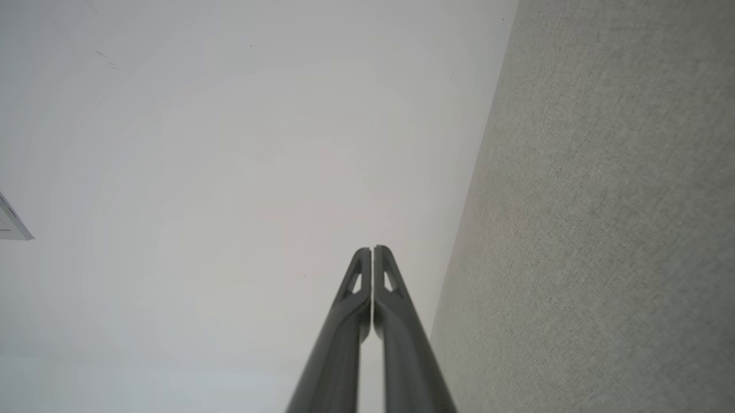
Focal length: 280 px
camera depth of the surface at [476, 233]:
375 mm
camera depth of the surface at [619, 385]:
148 mm
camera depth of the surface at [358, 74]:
436 mm
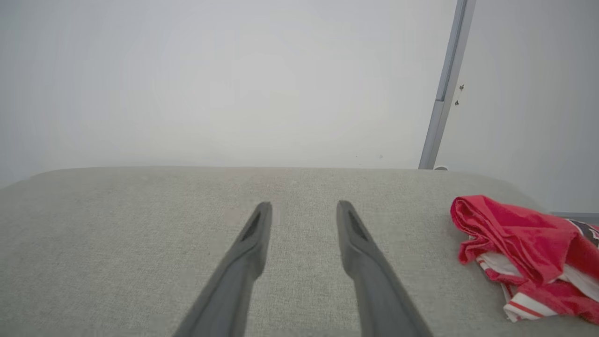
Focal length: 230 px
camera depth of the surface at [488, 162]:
666 mm
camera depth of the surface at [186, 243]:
281 mm
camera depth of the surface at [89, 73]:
566 mm
